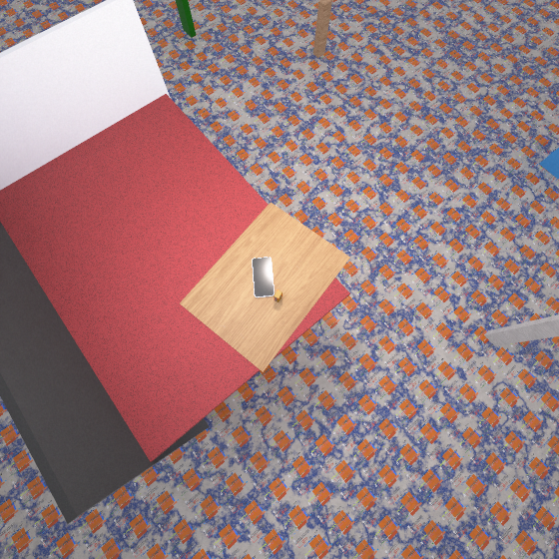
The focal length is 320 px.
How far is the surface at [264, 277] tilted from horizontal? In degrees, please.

approximately 0 deg

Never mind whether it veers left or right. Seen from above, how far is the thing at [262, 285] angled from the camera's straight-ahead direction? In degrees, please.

approximately 6 deg

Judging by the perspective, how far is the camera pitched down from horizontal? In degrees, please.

approximately 72 deg

